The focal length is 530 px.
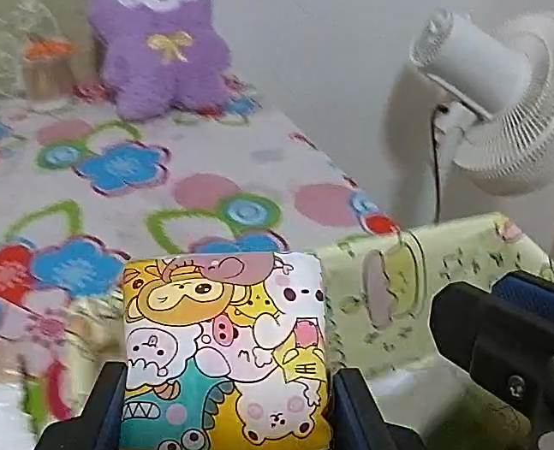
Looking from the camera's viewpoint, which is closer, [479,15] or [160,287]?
[160,287]

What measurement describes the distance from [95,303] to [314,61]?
0.642 metres

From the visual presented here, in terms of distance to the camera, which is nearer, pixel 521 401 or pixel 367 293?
pixel 521 401

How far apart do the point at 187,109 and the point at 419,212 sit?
62.3 cm

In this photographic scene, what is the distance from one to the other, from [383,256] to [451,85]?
53.6 centimetres

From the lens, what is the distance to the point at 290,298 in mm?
123

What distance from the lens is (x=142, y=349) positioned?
0.353 ft

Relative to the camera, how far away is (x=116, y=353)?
169 mm

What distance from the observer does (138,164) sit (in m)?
0.446

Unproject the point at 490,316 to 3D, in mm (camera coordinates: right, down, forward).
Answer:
(47, 19, 108)

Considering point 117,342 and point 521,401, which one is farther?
point 117,342

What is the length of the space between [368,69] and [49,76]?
0.482 metres

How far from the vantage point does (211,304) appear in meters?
0.118

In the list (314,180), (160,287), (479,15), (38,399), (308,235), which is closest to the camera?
(160,287)

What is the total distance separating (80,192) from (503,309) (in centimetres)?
36.9

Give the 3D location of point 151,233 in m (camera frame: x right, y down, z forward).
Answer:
(-0.089, 0.006, 0.367)

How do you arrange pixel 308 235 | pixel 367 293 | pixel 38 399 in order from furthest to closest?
pixel 308 235 > pixel 38 399 > pixel 367 293

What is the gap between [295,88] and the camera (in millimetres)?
754

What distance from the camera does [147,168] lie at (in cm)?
44.1

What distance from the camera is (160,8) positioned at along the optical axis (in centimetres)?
50.1

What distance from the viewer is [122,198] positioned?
0.403 m

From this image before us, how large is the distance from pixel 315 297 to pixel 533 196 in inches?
46.41

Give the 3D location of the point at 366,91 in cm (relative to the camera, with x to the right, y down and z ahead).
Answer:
(14.4, -21.0, 81.0)
